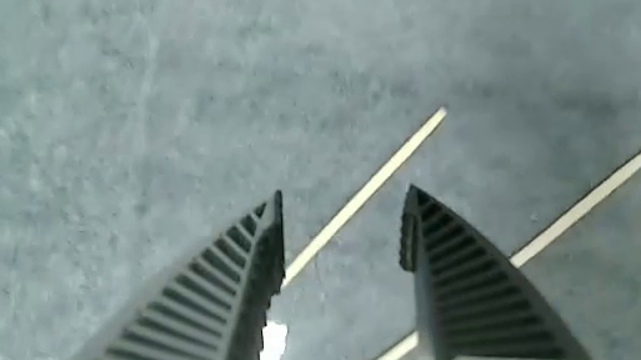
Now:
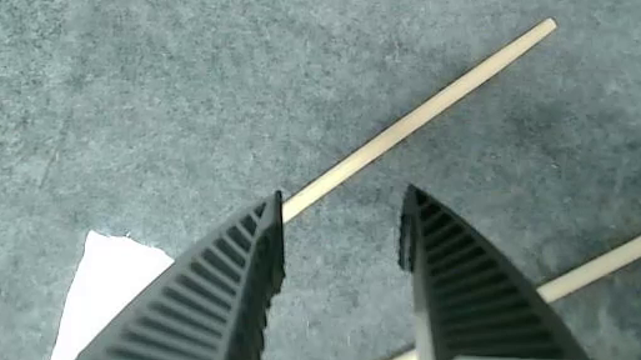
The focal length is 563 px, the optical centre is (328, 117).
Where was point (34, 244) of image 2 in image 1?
hidden
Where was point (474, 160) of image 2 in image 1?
hidden
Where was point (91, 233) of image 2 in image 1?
hidden
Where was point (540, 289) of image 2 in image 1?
hidden
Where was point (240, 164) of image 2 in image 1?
hidden
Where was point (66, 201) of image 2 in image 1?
hidden
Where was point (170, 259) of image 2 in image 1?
hidden
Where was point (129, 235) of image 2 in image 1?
hidden
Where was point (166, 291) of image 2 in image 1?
on the gripper
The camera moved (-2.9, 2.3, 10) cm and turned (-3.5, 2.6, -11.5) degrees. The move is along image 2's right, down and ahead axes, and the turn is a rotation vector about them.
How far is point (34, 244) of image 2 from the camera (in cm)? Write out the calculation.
Match in image 1: hidden, so can't triangulate
Estimated depth ≈ 19.1 cm
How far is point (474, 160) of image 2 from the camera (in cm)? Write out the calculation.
Match in image 1: hidden, so can't triangulate
Estimated depth ≈ 18.9 cm
